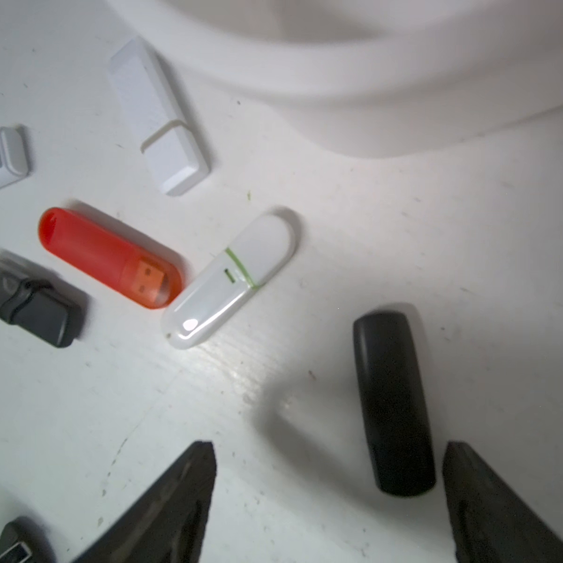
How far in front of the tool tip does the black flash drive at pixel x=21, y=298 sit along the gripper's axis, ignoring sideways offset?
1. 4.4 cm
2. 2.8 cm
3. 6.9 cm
1
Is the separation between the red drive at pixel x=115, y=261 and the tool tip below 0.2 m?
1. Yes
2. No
1
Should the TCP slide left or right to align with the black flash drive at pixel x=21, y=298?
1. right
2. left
2
